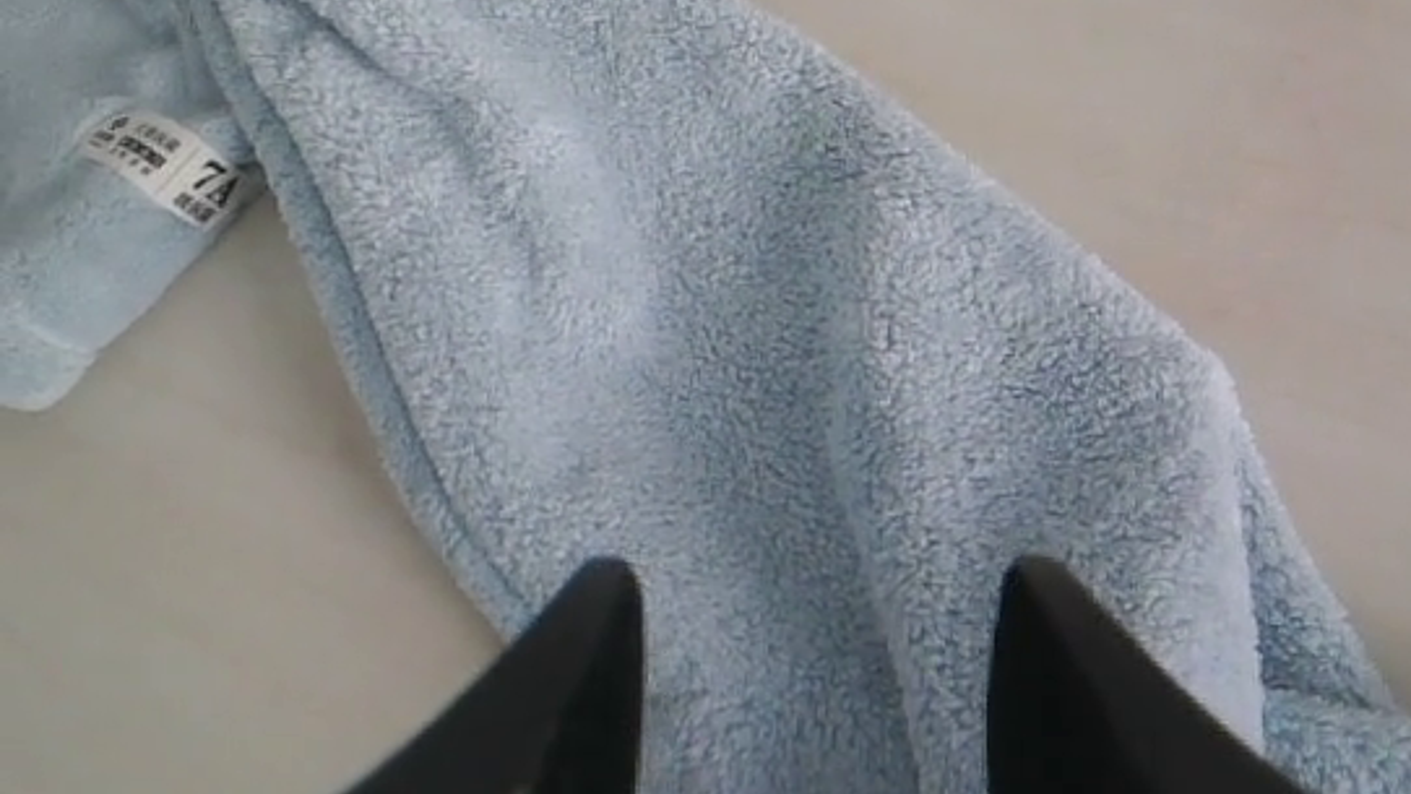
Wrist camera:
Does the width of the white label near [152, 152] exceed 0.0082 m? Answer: Yep
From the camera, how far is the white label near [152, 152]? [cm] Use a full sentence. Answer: The white label near [152, 152] sits 34.1 cm from the camera.
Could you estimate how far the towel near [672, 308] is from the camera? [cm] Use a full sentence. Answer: In camera coordinates, the towel near [672, 308] has a depth of 30.7 cm.
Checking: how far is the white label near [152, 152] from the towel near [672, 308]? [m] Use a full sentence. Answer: The white label near [152, 152] and the towel near [672, 308] are 0.150 m apart.
